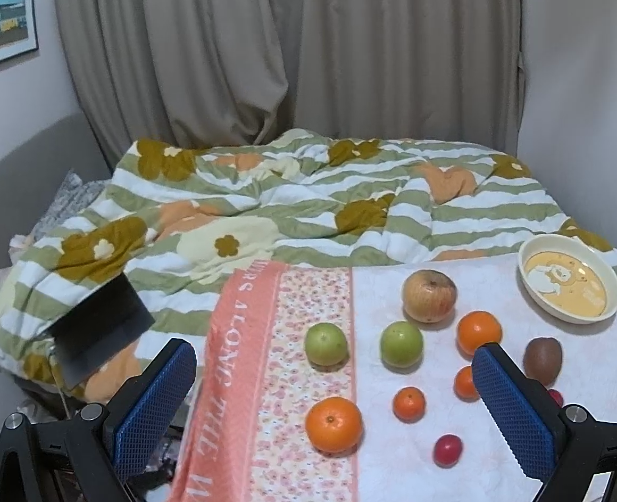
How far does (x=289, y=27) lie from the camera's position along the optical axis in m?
1.176

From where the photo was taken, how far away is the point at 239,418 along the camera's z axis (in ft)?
1.101

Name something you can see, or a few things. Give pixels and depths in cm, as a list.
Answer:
- pink-patterned cloth [242, 403]: 35.1 cm
- black box [99, 331]: 68.5 cm

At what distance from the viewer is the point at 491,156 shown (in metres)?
1.156

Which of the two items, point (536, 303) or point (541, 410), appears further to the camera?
point (536, 303)

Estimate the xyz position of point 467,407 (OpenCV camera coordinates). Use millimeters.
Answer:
(177, 179, 309)

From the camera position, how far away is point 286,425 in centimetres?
32.6

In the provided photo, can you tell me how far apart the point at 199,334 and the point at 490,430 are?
0.591m

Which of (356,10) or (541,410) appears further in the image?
(356,10)

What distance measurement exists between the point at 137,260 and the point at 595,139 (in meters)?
1.550

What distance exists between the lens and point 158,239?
36.44 inches

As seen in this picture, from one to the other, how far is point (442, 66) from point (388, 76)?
0.867 ft

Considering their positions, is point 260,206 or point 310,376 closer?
point 310,376

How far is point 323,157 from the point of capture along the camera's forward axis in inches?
48.37

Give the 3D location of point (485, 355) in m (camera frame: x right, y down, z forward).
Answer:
(0.059, 0.036, 0.095)

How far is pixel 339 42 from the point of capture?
48.87 inches

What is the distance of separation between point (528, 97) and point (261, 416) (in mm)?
1576

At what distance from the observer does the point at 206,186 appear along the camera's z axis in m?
1.055
